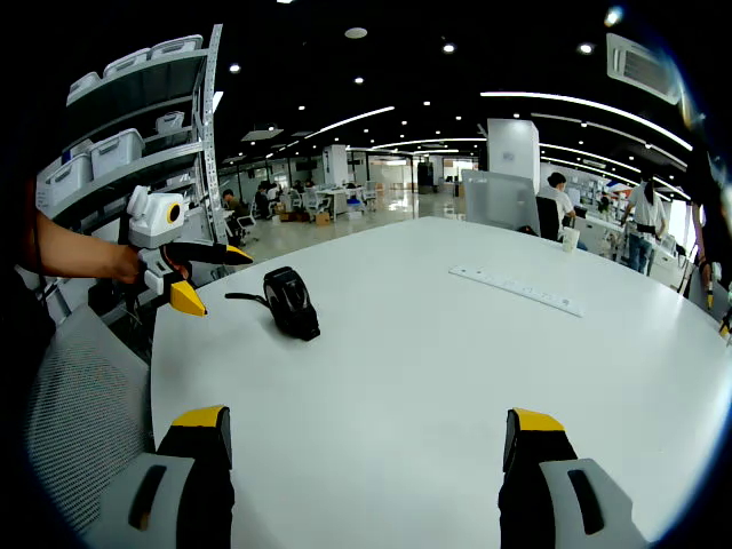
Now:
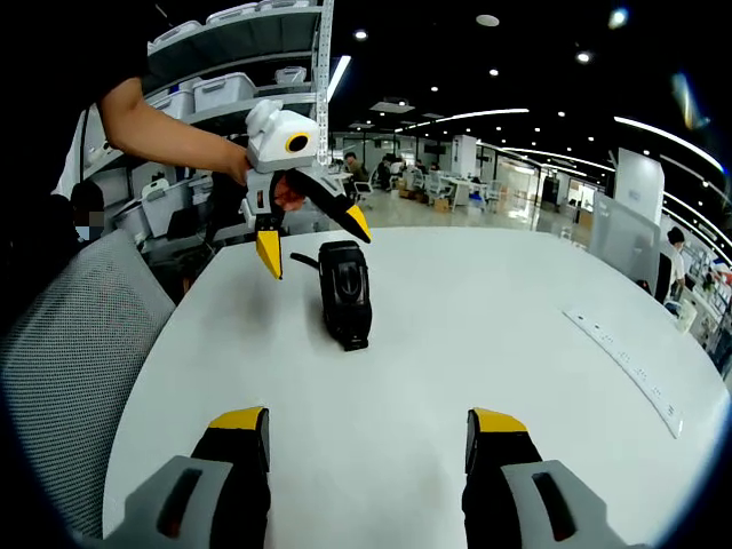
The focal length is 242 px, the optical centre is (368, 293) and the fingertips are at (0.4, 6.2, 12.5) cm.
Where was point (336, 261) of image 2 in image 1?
[283, 282]
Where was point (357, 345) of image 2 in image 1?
[314, 334]
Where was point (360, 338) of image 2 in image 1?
[314, 328]
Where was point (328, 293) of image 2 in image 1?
[283, 306]
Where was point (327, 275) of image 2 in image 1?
[279, 293]
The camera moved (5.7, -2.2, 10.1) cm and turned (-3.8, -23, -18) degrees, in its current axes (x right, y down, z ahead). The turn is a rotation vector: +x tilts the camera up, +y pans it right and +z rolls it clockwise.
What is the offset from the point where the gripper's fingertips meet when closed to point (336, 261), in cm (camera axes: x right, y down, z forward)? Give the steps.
Same point in image 1: (283, 282)
Lens distortion: too large to triangulate
Depth ≈ 22.8 cm
Right of the camera = (x − centre x) × depth / focal length = (336 − 368) × 22.8 / 242 = -3.0 cm
Down from the camera = (y − centre y) × depth / focal length = (261 − 293) × 22.8 / 242 = -3.0 cm
Offset = (right, down, depth) − fingertips = (-3.0, -3.0, 22.8) − (0.4, 6.2, 12.5) = (-3.4, -9.2, 10.3) cm
Between the fingers? no
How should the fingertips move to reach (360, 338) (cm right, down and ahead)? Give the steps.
Same point in image 1: (314, 328)
Lens distortion: small
With the camera's turn undone = (314, 328) rotated by (3.8, 23, 18) degrees = (405, 309)
Shift in x = 405 − 360 = 45 px
Pixels from centre = 405 − 368 = 37 px
Depth = (focal length × move right − pixels from centre × move ahead) / shift = (242 × 5.7 − 37 × 10.1) / 45 = (1379.4 − 373.7) / 45 = 1005.7 / 45 = 22.3 cm
Right of the camera = (x − centre x) × depth / focal length = (360 − 368) × 22.3 / 242 = -0.7 cm
Down from the camera = (y − centre y) × depth / focal length = (338 − 293) × 22.3 / 242 = 4.1 cm
Offset = (right, down, depth) − fingertips = (-0.7, 4.1, 22.3) − (0.4, 6.2, 12.5) = (-1.1, -2.1, 9.8) cm
Between the fingers? no
